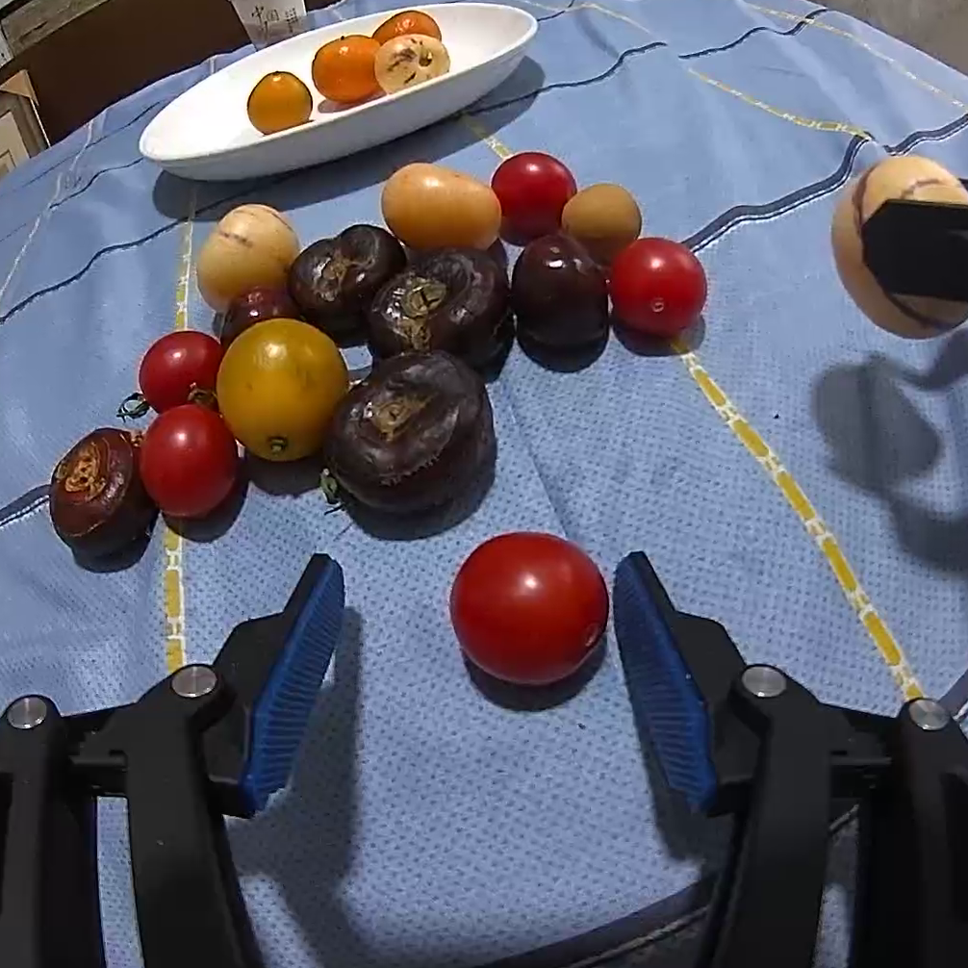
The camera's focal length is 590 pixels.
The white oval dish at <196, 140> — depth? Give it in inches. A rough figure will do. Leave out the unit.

13

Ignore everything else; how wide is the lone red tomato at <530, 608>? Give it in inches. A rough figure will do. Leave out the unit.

1

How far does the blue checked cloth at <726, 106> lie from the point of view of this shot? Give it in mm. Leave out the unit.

260

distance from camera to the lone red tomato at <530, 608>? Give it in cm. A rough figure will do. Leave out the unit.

10

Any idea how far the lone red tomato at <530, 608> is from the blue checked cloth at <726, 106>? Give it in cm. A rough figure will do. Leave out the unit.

28

